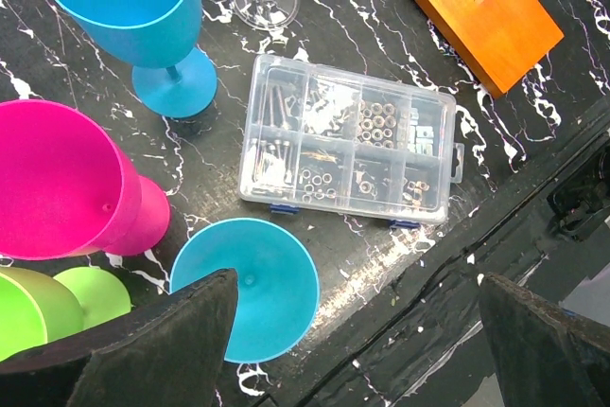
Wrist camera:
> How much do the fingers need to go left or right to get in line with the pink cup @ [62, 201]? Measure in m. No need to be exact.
left by 0.21
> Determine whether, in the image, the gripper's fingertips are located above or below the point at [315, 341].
above
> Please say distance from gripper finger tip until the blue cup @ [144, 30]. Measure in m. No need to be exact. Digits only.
0.20
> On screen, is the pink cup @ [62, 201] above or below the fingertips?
above
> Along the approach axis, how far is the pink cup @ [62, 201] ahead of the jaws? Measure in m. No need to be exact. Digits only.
0.12
